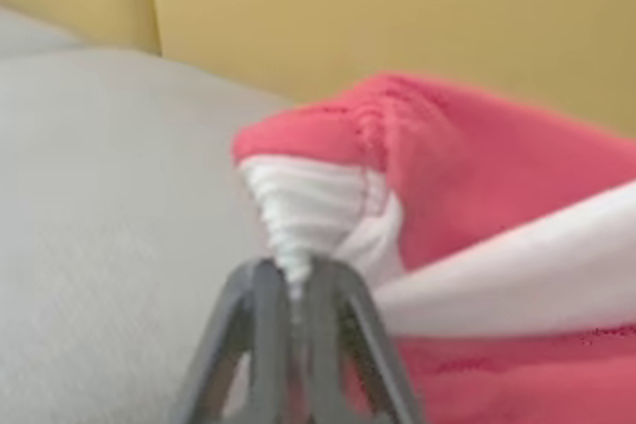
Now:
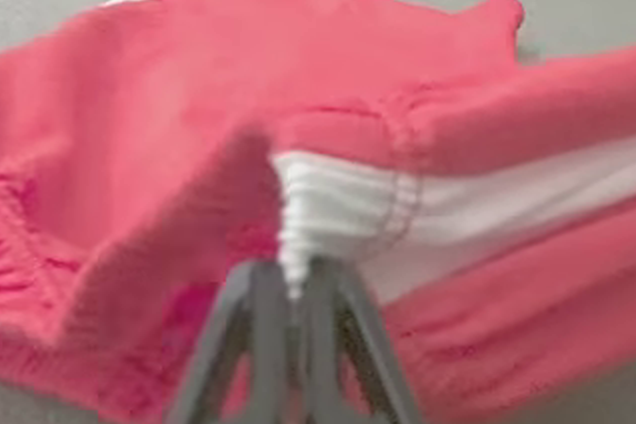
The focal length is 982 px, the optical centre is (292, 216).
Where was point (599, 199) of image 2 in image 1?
moved
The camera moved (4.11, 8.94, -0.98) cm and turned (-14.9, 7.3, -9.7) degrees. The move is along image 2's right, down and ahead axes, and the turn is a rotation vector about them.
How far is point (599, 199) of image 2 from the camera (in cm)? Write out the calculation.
Same point in image 1: it moved, so can't triangulate
Depth ≈ 12.8 cm
